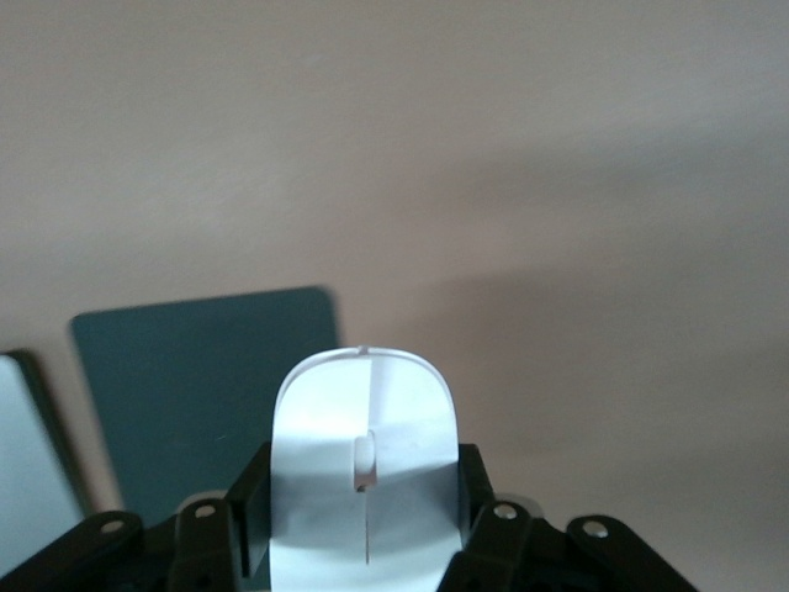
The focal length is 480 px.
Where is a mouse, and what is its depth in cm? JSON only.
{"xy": [365, 475], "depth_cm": 13.1}
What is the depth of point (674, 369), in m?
0.286
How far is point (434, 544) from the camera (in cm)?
13.5
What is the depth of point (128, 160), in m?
0.261
